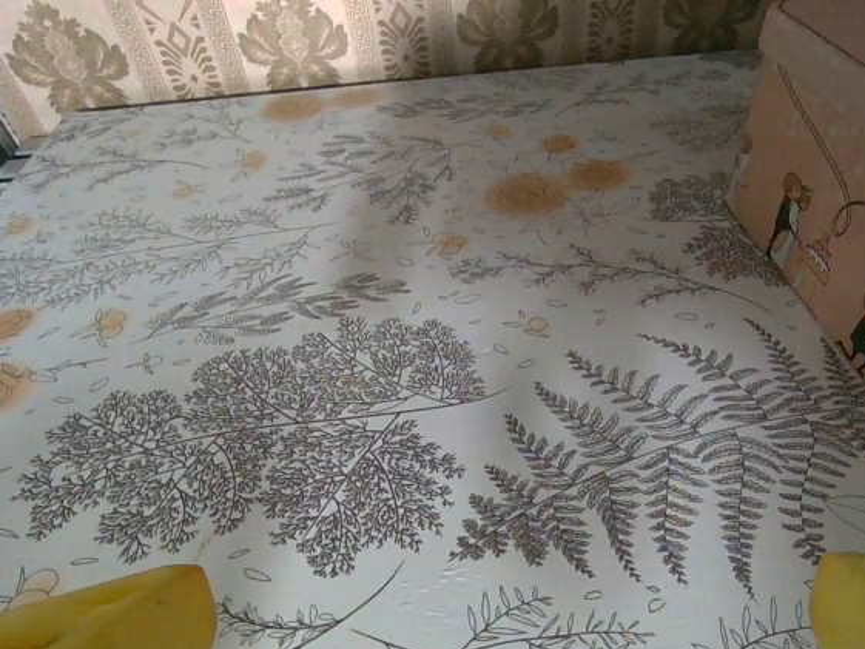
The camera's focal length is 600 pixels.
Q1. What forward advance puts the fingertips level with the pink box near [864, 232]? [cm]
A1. Roughly 13.0 cm.

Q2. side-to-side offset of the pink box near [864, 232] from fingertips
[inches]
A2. 4.7 in to the right, roughly.

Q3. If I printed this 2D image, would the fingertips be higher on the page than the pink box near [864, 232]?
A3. No.

